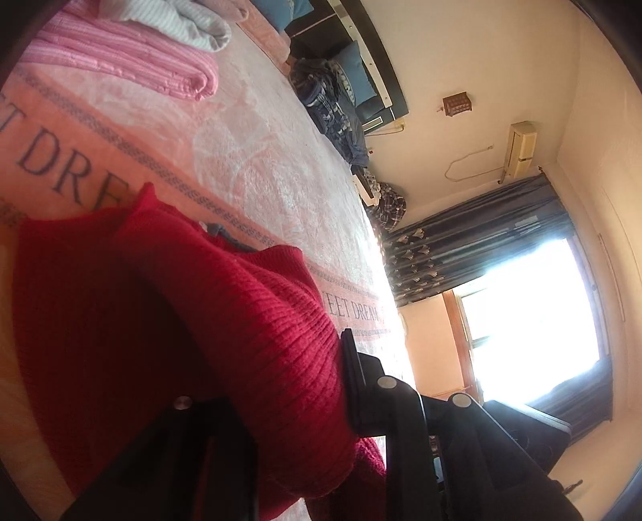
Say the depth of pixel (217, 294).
79 millimeters
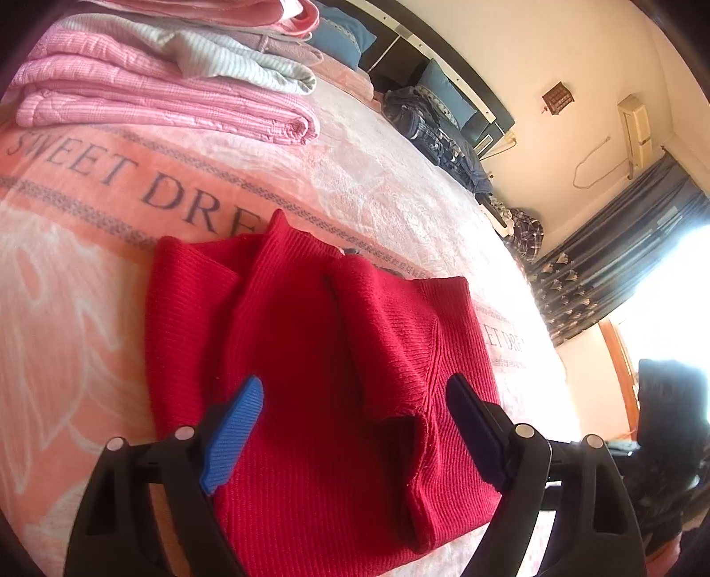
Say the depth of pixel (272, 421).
144 millimeters
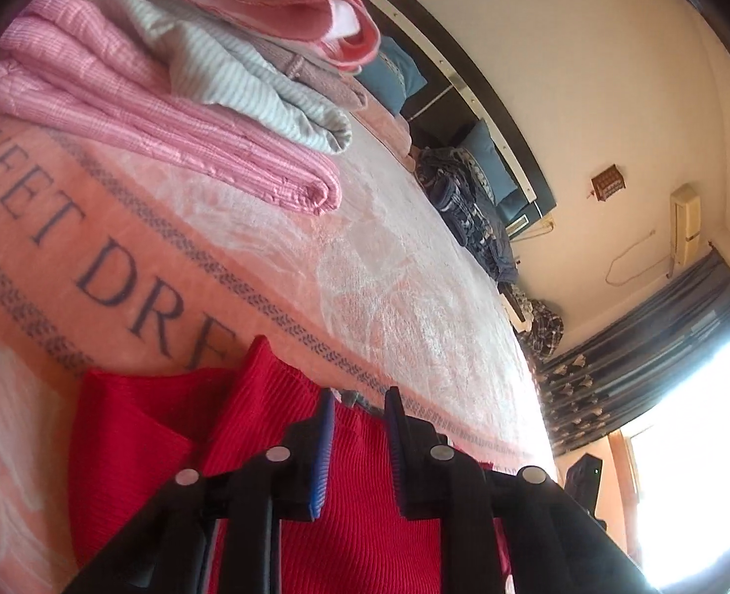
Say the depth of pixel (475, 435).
400 millimeters
